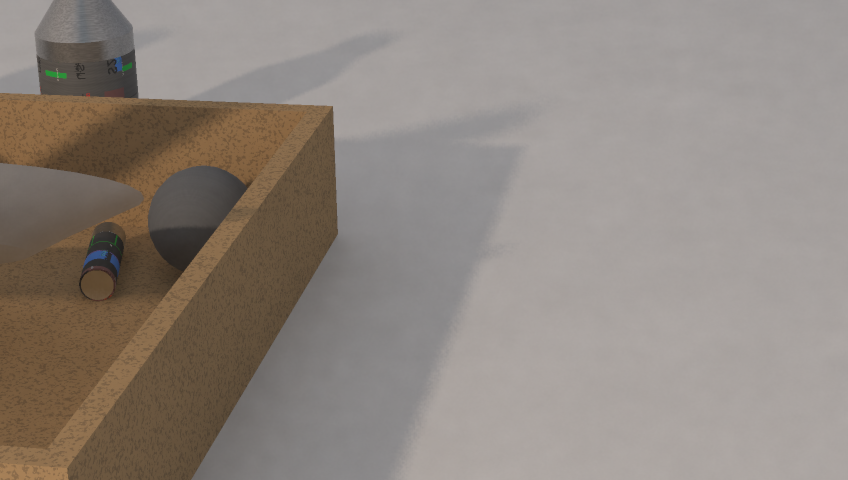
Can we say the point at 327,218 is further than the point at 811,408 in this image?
Yes

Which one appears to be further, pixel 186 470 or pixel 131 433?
pixel 186 470

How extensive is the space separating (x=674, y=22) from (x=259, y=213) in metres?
0.648

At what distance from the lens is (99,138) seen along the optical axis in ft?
3.219

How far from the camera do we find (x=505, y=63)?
129.3 cm

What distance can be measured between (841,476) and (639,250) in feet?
0.828

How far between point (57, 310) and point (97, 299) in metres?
0.021

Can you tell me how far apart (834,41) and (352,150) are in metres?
0.422

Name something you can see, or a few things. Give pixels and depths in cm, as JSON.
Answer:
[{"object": "ball", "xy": [191, 211], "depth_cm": 89.8}]

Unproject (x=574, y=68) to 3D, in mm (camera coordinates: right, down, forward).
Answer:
(109, -124, 1278)

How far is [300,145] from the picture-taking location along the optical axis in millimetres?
902

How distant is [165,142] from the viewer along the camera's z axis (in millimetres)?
975

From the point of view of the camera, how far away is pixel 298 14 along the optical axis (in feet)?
4.696

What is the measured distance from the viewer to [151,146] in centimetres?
97.7

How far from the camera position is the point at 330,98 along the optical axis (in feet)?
4.010

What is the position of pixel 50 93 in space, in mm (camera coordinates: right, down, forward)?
(-225, -88, 1069)

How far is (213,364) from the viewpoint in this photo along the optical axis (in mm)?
762

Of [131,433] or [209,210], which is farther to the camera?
[209,210]
